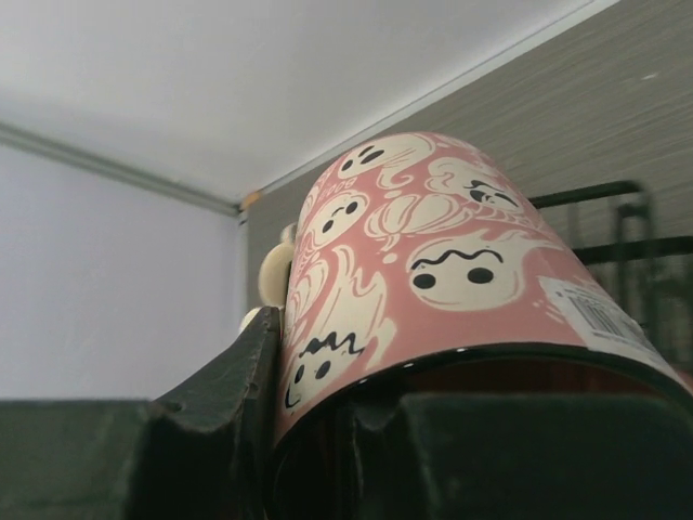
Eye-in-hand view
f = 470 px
Looking through the camera, the surface at (106, 293) is about seventy-nine centimetres away.
Measured from the camera, the surface at (617, 166) is fifty-two centimetres away.
Between the surface at (229, 250) and the surface at (427, 216), the lens is nearest to the surface at (427, 216).
Between the surface at (364, 324) and the surface at (141, 246), the one more in the foreground is the surface at (364, 324).
Measured from the camera, the surface at (296, 293) is twelve centimetres away.
The real-world distance between the surface at (296, 293) and the surface at (106, 293) is approximately seventy-nine centimetres.
